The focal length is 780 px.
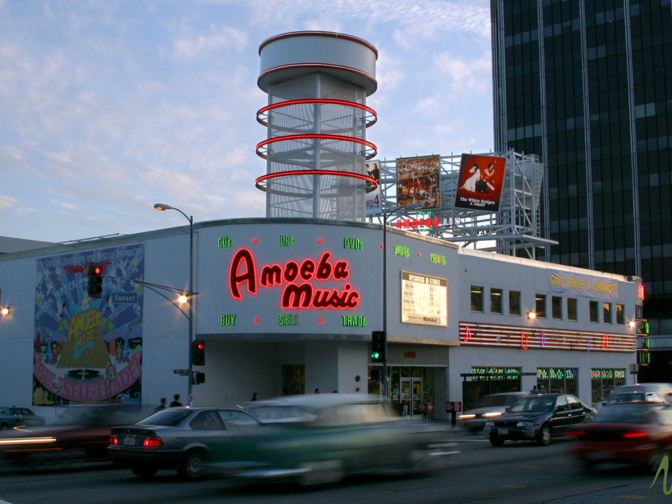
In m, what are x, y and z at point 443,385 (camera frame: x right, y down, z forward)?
(5.61, 7.00, 40.71)

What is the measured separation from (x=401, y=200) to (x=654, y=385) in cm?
2710

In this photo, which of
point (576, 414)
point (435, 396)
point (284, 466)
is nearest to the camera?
point (284, 466)

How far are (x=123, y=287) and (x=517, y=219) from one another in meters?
39.2

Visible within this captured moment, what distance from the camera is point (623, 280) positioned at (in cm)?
5493

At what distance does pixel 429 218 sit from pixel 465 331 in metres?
13.6

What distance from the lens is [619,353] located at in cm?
5405

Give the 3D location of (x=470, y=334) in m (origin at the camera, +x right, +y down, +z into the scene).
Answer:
(7.20, 4.38, 41.66)

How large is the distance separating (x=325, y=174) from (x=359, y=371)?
10671 mm

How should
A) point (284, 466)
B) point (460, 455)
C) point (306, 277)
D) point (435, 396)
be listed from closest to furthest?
point (284, 466) → point (460, 455) → point (306, 277) → point (435, 396)

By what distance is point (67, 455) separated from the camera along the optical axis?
18461 mm

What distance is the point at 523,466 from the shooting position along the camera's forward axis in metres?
18.1

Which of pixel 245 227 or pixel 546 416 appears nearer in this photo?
pixel 546 416

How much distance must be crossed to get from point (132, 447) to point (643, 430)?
33.9 feet

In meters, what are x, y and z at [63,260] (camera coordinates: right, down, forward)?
(-14.20, 0.44, 40.47)

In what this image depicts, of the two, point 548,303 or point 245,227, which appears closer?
point 245,227

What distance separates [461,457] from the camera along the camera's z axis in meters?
20.4

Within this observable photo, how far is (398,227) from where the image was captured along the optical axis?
2220 inches

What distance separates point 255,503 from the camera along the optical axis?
12958 millimetres

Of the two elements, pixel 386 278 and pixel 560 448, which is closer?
pixel 560 448

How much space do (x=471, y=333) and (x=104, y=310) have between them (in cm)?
1909

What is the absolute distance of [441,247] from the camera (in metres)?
40.2

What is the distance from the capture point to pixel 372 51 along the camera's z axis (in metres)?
43.7
